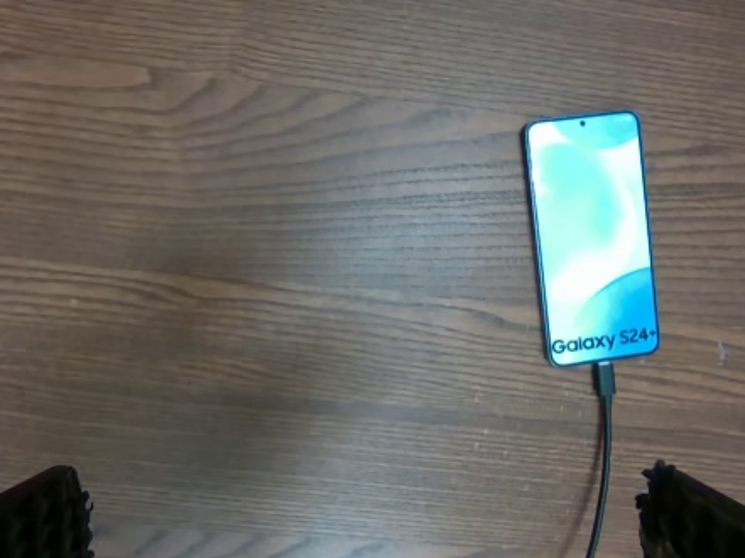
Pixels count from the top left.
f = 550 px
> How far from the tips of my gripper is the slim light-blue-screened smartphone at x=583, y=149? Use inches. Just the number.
12.5
